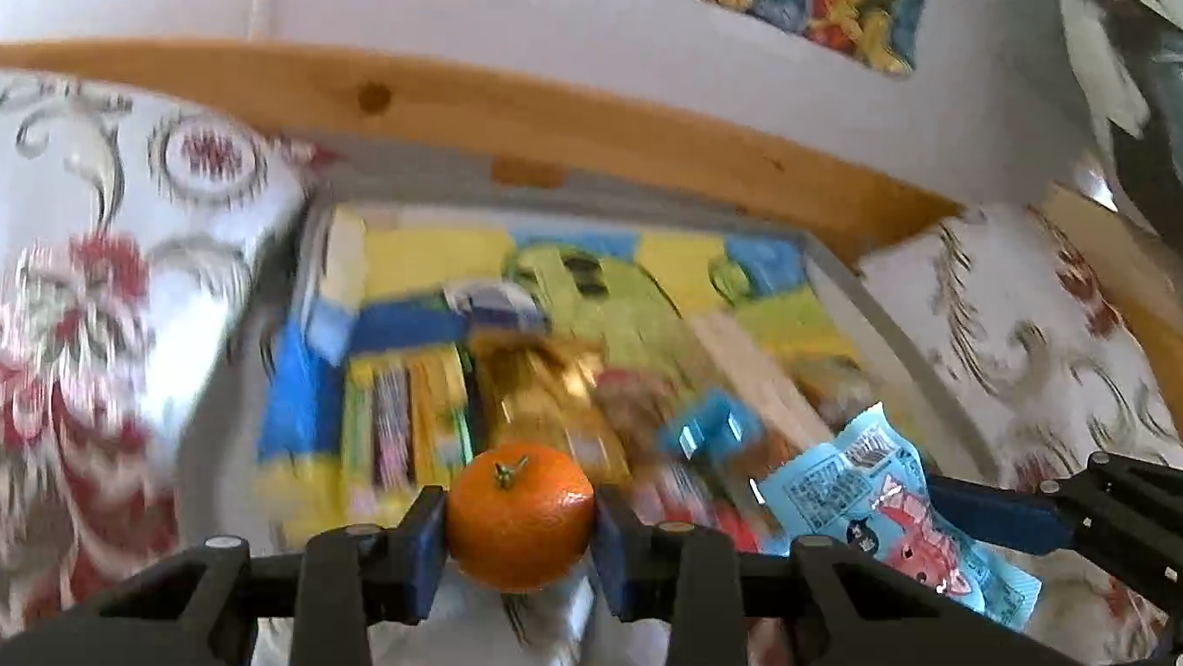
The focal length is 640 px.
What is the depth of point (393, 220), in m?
0.39
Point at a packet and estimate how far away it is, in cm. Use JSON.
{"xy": [857, 489], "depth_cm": 15.9}
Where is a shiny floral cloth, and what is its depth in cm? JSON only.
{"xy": [41, 255], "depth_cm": 20.5}
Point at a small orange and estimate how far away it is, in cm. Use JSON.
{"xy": [521, 509], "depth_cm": 13.3}
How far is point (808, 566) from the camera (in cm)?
8.5
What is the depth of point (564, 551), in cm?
13.2
